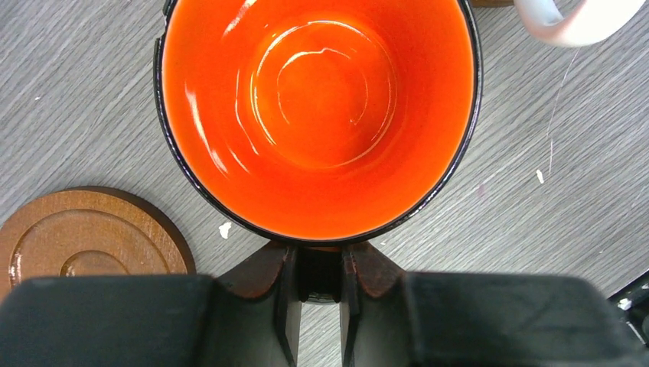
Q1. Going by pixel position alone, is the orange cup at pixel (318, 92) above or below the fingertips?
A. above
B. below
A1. A

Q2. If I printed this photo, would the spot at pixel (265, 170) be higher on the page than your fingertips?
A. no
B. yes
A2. B

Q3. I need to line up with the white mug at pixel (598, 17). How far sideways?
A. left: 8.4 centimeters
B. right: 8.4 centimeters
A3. B

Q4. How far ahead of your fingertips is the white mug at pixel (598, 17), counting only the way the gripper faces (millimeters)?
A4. 19 millimeters

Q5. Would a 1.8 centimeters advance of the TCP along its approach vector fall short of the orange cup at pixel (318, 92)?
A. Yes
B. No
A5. A

